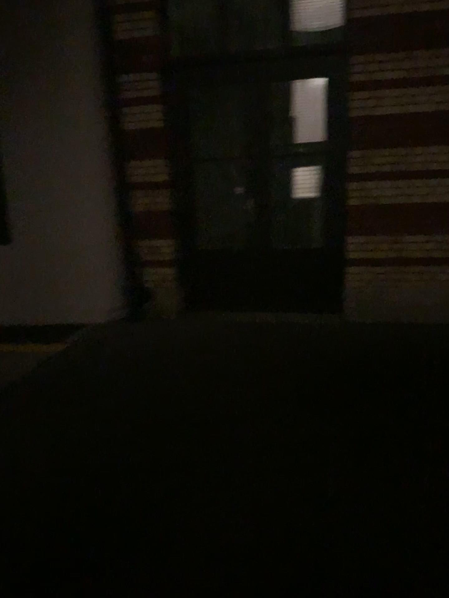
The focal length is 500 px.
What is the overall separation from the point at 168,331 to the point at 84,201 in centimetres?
155

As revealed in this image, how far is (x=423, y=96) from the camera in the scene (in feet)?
13.9

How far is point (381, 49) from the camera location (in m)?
4.26

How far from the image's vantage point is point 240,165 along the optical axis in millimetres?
4977

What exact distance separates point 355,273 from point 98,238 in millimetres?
2538

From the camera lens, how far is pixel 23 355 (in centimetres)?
432

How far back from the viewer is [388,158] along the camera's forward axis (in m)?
4.42

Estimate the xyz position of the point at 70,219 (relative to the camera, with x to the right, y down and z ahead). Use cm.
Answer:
(-151, -72, 493)

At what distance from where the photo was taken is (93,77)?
4.66 metres

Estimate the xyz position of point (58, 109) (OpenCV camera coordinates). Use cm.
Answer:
(-156, -173, 472)

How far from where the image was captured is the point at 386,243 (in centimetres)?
459

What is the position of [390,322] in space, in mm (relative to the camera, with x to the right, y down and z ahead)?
(1553, 279, 4648)

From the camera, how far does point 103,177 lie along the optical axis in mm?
4895

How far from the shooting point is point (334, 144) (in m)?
4.70

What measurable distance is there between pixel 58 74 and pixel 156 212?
5.06 feet

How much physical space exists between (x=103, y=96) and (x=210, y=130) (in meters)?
1.07
